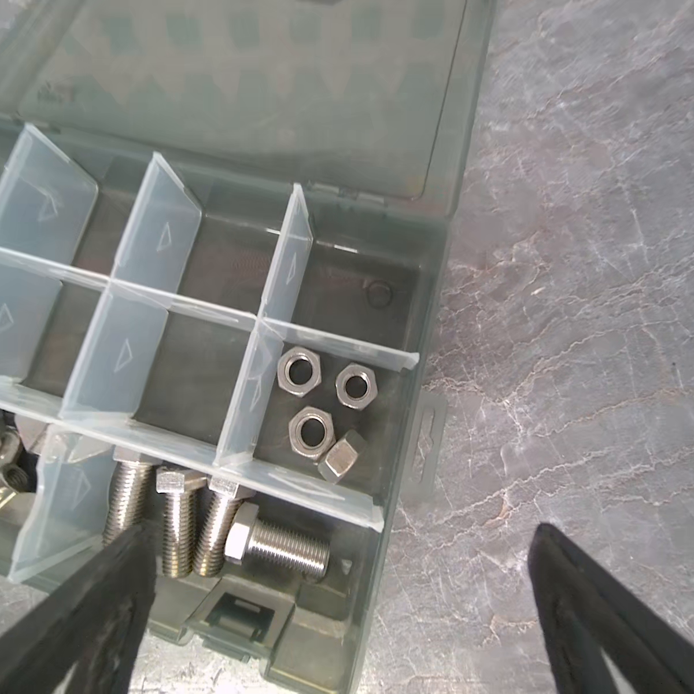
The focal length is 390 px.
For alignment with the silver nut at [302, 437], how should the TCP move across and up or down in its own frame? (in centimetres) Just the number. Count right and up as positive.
(-1.9, -5.6)

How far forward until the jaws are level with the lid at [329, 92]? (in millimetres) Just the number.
236

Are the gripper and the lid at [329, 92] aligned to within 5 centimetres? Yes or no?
No.

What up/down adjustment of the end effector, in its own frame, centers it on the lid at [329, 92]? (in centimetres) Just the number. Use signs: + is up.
10.4

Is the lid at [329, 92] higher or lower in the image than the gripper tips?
Higher.

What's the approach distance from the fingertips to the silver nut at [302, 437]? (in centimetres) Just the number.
10.3

